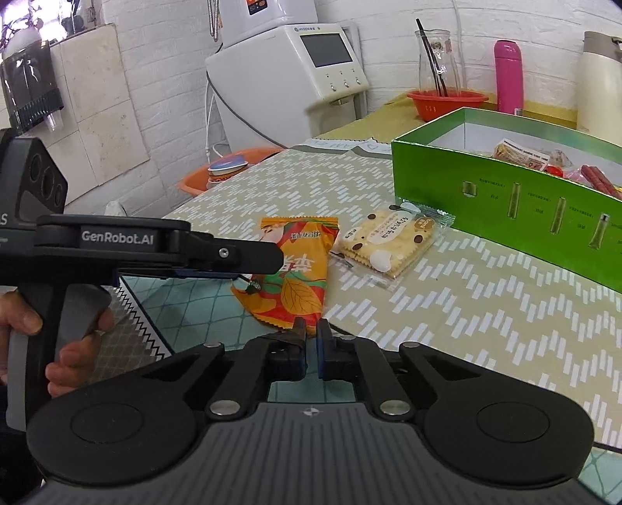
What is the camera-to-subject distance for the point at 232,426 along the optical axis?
4.9 cm

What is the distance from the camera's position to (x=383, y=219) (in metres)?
0.23

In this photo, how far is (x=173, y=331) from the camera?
0.19 metres

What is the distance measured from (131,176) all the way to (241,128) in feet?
1.28

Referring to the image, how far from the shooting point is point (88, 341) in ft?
0.41

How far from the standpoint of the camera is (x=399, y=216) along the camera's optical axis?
0.23 metres

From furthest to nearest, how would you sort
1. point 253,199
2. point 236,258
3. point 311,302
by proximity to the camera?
1. point 253,199
2. point 311,302
3. point 236,258

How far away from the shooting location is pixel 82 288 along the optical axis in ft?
0.39

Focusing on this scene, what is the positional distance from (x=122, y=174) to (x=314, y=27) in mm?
710

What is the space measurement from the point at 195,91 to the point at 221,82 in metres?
0.15

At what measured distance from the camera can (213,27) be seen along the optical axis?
0.54m

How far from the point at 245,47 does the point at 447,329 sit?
799 mm

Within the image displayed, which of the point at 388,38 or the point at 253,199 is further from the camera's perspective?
the point at 388,38

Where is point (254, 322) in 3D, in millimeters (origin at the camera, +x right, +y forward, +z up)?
(-38, 187, -47)

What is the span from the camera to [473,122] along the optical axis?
1.065 ft

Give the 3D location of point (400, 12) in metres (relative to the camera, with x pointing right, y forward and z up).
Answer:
(0.228, 0.524, 0.612)

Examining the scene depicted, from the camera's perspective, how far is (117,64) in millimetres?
603

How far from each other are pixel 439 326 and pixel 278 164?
1.199 feet

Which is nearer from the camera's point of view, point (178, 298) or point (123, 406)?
point (123, 406)

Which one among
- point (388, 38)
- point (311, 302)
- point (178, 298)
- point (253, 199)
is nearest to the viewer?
point (311, 302)

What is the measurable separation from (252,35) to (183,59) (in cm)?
32.0

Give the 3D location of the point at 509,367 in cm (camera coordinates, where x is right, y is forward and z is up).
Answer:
(10.6, 12.0, -6.2)

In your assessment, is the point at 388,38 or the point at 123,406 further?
the point at 388,38
